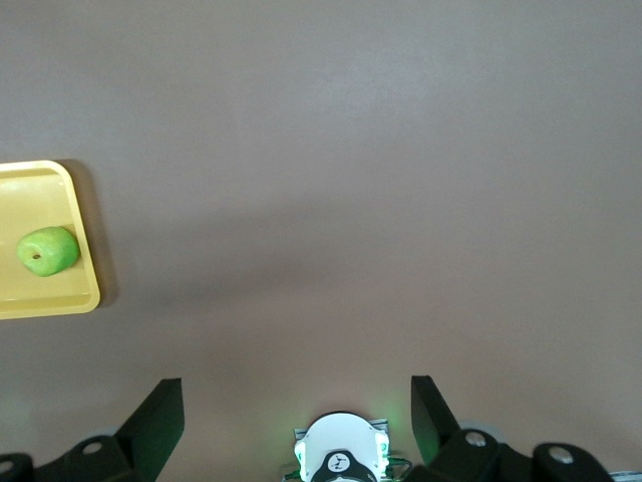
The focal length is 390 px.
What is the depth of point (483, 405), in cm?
75.4
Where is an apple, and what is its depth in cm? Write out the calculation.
Pixel: (47, 250)
Endpoints: (37, 230), (58, 271)
Span in the image = √((58 − 37)² + (271 − 230)²) = 46 px
Physical span ≈ 7.2 cm
Distance = focal length × physical span ÷ span in the image = 390 × 7.2 ÷ 46 = 61.0 cm
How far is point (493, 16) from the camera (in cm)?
57.4
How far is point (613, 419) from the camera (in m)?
0.76
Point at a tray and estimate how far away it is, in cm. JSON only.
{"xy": [38, 200], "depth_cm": 65.0}
